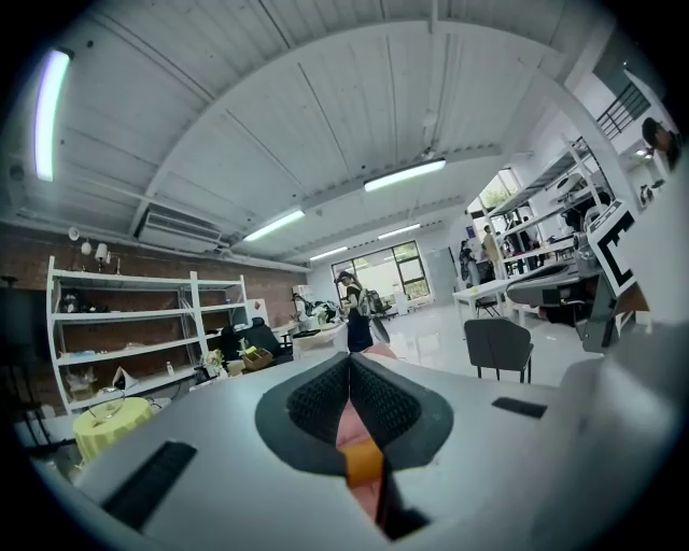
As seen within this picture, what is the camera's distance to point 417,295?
16.702 feet

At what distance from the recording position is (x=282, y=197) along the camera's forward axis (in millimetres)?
2328

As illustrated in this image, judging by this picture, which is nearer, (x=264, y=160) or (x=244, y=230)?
(x=264, y=160)

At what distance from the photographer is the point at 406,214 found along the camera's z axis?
398.5cm

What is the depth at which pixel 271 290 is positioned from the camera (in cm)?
433.1

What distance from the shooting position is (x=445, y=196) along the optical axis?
3.46 meters

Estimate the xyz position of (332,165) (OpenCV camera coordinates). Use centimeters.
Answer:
(-19.7, -144.0, 194.3)

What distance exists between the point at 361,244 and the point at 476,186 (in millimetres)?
3687

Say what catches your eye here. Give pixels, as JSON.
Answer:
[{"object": "pillow", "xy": [364, 461]}]

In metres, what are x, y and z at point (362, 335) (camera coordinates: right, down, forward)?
(0.211, 0.859, 2.151)

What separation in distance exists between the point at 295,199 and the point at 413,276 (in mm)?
4219

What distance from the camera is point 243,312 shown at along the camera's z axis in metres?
2.72

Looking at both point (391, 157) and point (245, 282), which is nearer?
point (391, 157)

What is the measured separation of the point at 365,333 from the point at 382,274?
3328 millimetres

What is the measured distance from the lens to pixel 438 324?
11.140 ft

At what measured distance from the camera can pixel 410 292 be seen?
5141 millimetres

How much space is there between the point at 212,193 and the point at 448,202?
4.93 meters

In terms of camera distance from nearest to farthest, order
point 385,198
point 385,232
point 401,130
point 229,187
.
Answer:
point 401,130
point 229,187
point 385,198
point 385,232
